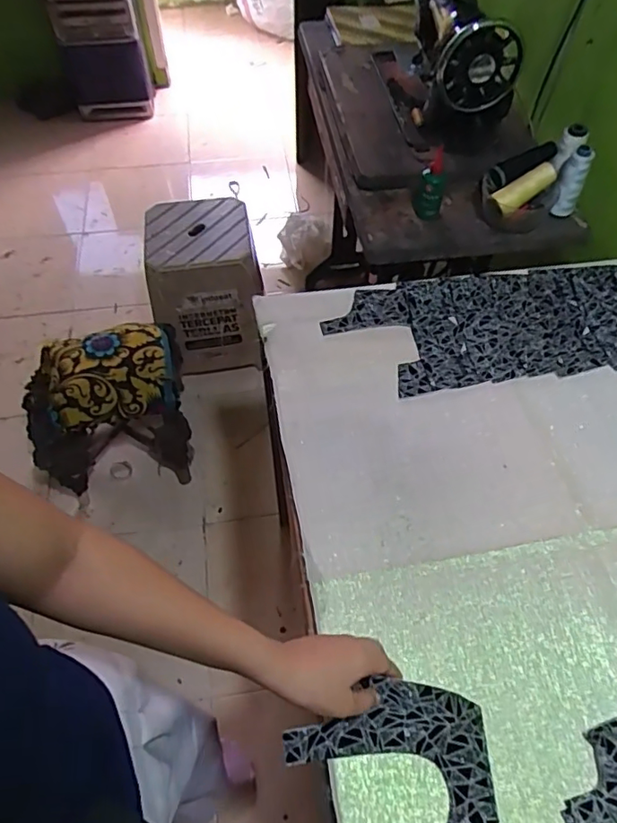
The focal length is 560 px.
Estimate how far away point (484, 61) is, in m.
0.895
